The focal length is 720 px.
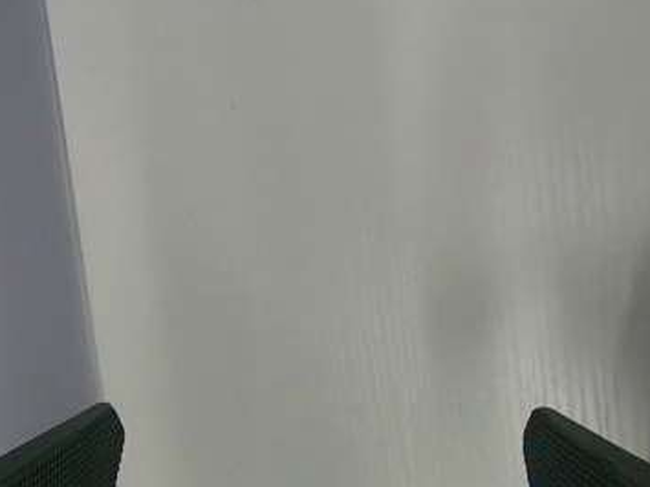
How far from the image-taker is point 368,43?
0.997 feet

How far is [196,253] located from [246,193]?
40mm

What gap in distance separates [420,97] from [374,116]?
0.02 metres

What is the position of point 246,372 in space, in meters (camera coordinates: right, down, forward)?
(-0.038, 0.062, 0.337)

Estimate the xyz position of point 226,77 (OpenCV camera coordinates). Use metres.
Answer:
(-0.045, -0.074, 0.333)

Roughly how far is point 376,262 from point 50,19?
0.21 m

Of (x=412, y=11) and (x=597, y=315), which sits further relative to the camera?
(x=412, y=11)

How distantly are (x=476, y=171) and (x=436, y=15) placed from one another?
63 mm

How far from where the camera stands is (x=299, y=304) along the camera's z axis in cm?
32.3

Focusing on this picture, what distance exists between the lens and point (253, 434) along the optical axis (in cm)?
33.7

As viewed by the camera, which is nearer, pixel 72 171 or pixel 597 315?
pixel 597 315

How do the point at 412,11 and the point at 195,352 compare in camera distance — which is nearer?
the point at 412,11

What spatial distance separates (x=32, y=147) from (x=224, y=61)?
14.0 cm

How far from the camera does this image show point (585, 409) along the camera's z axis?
273 mm

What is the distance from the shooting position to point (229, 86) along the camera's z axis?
0.33 metres

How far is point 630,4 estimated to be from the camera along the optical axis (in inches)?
10.31

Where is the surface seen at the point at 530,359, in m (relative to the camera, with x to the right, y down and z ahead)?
(0.082, 0.046, 0.281)

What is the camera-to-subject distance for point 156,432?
36.2 centimetres

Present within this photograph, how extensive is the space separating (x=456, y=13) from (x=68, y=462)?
0.765ft

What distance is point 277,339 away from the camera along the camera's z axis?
1.078 feet

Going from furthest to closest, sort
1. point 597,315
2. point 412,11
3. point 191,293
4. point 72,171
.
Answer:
point 72,171 → point 191,293 → point 412,11 → point 597,315

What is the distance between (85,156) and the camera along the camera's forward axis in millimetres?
373

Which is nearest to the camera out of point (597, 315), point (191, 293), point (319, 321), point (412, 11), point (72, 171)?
point (597, 315)
